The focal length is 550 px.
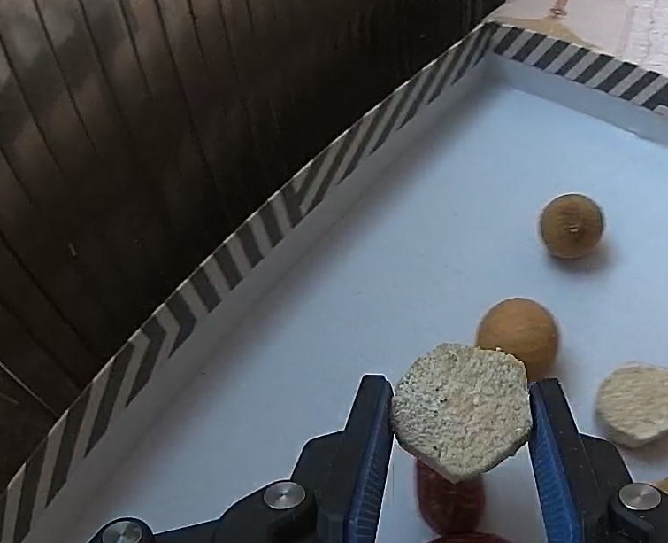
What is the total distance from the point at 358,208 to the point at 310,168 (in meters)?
0.04

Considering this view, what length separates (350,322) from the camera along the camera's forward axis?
189 millimetres

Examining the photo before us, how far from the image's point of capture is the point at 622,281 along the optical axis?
0.18 metres

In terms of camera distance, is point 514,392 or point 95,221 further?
point 95,221

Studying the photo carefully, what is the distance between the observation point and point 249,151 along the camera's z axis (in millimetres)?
365

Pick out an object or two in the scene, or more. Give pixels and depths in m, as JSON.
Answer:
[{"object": "beige corn-cob slice", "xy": [463, 410], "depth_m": 0.110}, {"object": "shallow white tray", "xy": [642, 184], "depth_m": 0.208}]

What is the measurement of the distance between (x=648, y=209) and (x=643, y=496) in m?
0.17

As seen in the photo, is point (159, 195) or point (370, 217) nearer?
point (370, 217)

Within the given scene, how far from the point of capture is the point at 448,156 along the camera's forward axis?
0.23 m

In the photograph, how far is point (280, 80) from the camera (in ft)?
1.19

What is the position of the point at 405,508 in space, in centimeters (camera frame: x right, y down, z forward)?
(1.8, 6.8, 14.6)

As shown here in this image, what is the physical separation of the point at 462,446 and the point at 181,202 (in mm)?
262

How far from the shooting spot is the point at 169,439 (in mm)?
171

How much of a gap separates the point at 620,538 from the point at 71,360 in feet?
0.93

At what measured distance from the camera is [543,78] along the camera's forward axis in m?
0.24

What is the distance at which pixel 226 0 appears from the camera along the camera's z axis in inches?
11.47

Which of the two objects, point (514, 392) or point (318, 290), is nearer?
point (514, 392)

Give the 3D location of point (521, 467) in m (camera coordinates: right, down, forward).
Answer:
(0.053, 0.058, 0.146)
